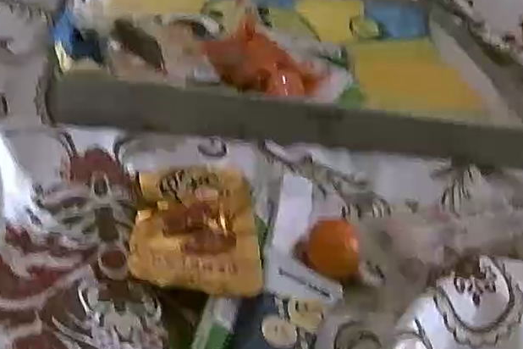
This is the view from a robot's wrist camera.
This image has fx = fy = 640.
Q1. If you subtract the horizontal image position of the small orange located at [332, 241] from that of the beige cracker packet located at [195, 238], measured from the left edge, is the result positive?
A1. no

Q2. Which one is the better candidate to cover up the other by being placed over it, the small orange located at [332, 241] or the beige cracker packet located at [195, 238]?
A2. the beige cracker packet

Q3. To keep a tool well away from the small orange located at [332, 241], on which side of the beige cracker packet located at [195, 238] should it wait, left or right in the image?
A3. left

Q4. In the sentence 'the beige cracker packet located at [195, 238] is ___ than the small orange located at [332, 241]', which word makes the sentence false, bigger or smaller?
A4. smaller

